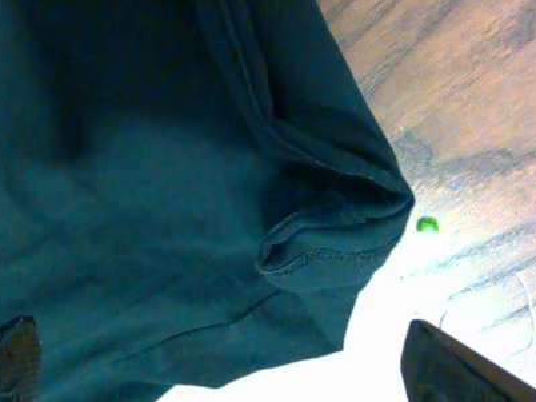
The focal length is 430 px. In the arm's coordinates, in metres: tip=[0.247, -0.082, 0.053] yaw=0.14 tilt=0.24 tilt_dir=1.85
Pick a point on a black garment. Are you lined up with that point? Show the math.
Black garment: at (96, 156)
Spot straight below the gripper: (227, 261)
Gap right in the image ≈ -0.044 m
Gap up in the image ≈ 0.037 m
Image right, in the arm's axes = (cos(yaw), sin(yaw)) = (cos(0.14), sin(0.14)) = (0.990, 0.140)
Image up, in the arm's axes = (-sin(yaw), cos(yaw)) = (-0.140, 0.990)
Move = gap right · image right + gap up · image up = -0.044 · (0.990, 0.140) + 0.037 · (-0.140, 0.990) = (-0.049, 0.030) m
Target = tip + move = (0.247, -0.082) + (-0.049, 0.030) = (0.198, -0.052) m
Length of the move = √((-0.049)² + 0.030²) = 0.057 m
Lined up (within 0.02 m)? 0.057 ≥ 0.02, so no
